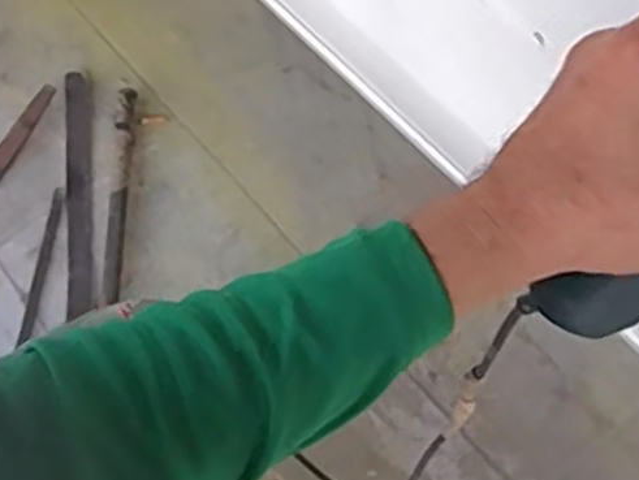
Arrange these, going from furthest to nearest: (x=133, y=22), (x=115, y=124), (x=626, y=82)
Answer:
(x=133, y=22), (x=115, y=124), (x=626, y=82)

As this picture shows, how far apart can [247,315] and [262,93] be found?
2.783 feet

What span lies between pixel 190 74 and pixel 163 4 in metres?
0.16

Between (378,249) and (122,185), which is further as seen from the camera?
(122,185)

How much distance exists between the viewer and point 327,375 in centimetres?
34.8

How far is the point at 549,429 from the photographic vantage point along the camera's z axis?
3.331ft

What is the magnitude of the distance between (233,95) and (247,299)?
33.43 inches

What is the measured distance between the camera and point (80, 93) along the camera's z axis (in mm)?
1152

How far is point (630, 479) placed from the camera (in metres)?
0.98

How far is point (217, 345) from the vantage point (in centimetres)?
34.8

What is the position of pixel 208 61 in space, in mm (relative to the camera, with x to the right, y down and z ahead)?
(-158, -255, 1206)

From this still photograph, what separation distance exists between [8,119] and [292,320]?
2.973 feet

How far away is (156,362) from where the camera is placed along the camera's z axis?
1.132 ft

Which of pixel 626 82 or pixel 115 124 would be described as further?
pixel 115 124

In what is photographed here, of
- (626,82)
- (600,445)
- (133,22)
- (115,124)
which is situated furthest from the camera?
(133,22)

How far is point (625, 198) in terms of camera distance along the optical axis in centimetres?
32.3

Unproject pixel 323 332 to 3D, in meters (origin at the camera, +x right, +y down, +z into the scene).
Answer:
(0.001, 0.036, 0.342)

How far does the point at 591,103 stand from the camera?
33.6 cm

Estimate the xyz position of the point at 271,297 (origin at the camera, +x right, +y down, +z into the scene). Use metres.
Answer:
(-0.020, 0.023, 0.355)

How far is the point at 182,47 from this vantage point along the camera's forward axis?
1.22 metres

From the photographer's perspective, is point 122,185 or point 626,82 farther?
point 122,185

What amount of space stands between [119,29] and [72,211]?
32.6cm

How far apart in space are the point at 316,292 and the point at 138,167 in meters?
0.81
